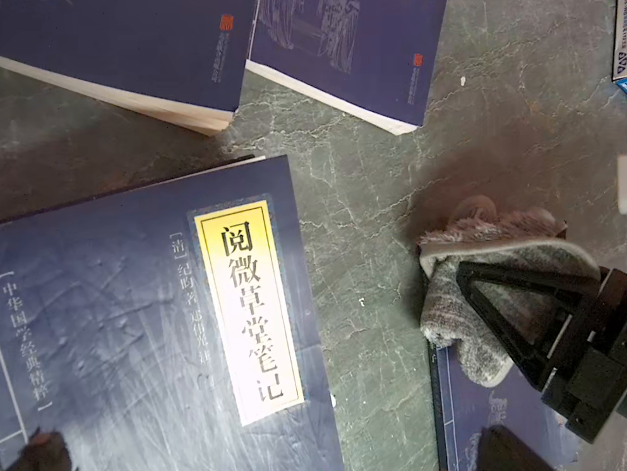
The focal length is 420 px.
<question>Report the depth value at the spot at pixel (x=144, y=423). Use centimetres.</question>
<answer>Approx. 16.8 centimetres.</answer>
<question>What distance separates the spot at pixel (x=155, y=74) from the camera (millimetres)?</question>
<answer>Approx. 174 millimetres.</answer>
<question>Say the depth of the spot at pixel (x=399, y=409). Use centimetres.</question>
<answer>Approx. 29.6 centimetres.</answer>
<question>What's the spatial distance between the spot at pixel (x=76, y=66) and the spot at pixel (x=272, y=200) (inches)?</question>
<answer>Approx. 3.8 inches.</answer>
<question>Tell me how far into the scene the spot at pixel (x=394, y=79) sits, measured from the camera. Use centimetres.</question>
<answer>Approx. 26.6 centimetres.</answer>
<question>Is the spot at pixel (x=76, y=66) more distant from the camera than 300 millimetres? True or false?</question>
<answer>False.</answer>
